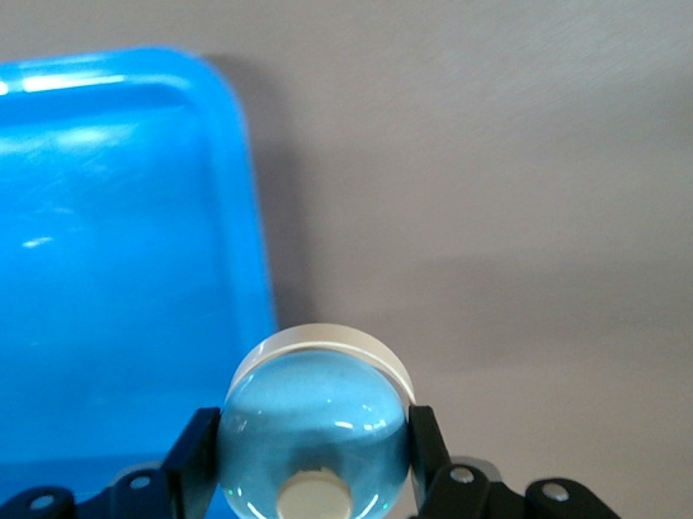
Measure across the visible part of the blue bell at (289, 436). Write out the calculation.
Physical size ≈ 5.5 cm
Edge pixels: (217, 441), (408, 430)
Size in the image = √((408 - 217)² + (441 - 430)²) = 191 px
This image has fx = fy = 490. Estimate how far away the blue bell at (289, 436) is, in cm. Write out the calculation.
Distance from the camera = focal length · physical size / size in the image = 490 · 5.5 / 191 = 14.1 cm
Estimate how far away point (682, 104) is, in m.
0.230
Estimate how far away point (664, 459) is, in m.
0.284
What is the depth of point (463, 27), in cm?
22.3
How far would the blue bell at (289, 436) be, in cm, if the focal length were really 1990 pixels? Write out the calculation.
Distance from the camera = focal length · physical size / size in the image = 1990 · 5.5 / 191 = 57.3 cm
